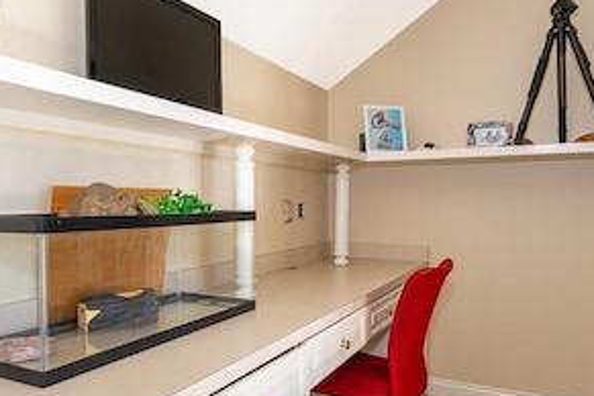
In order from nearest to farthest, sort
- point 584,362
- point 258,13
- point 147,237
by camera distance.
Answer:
point 147,237 → point 258,13 → point 584,362

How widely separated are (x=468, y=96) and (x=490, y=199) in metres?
0.57

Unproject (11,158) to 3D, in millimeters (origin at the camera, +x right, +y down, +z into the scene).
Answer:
(-725, -100, 1253)

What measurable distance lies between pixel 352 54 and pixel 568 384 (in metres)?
2.11

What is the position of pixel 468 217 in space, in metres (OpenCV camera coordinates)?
(0.95, 0.11, 2.81)

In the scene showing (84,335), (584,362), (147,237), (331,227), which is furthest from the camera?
(331,227)

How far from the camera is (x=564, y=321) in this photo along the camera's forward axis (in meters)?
2.61

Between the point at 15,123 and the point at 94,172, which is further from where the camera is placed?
the point at 94,172

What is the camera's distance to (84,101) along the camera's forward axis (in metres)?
1.18

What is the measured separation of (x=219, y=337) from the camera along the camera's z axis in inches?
50.1

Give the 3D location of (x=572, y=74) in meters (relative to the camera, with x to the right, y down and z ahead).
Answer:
(1.39, -0.62, 2.55)

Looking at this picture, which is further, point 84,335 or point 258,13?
point 258,13

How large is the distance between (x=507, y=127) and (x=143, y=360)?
7.17 ft

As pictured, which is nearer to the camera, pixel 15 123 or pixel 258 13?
pixel 15 123

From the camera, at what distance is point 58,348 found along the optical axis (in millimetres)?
1058

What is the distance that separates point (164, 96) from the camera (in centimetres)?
150

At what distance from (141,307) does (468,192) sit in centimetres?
205

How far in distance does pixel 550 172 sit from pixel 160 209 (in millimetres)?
2120

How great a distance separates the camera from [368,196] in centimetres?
307

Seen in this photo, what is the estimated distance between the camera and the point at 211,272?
1815 millimetres

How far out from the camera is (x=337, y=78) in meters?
3.05

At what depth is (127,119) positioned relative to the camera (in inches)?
57.4

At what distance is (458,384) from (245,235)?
1743mm
